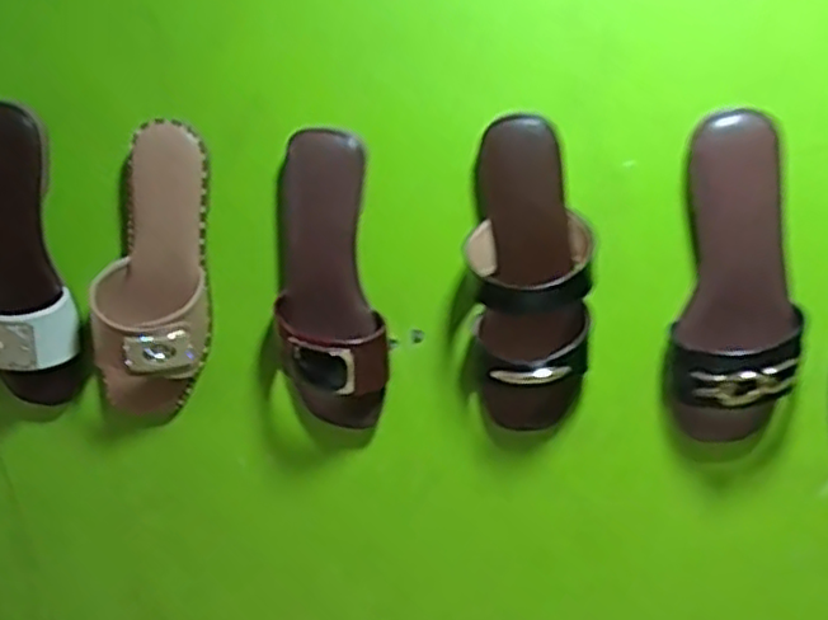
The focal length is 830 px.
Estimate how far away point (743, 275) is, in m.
0.575
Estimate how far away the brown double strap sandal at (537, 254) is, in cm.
60.6
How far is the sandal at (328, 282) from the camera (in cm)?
64.3
